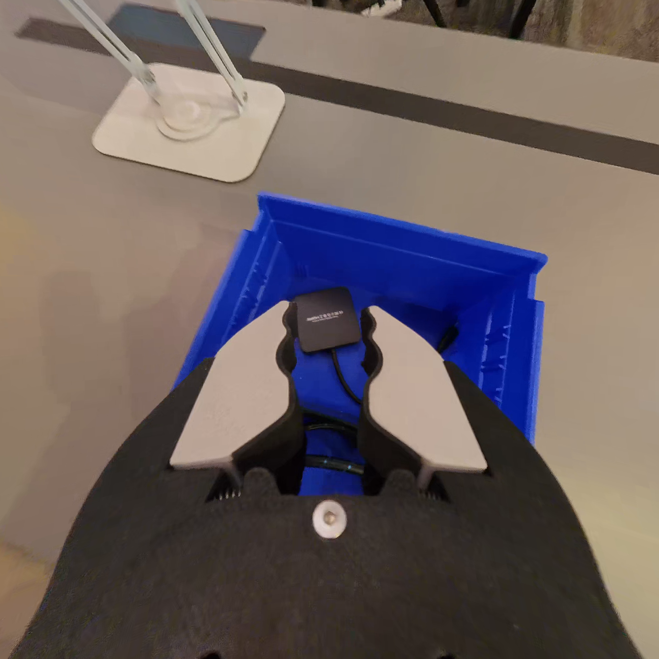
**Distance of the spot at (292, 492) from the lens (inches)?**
9.4 in

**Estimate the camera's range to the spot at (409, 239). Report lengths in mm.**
209 mm

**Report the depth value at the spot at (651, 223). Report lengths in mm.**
306 mm

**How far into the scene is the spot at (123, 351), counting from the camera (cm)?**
28.9 cm

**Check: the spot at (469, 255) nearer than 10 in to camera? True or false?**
True

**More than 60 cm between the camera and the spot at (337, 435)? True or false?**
False

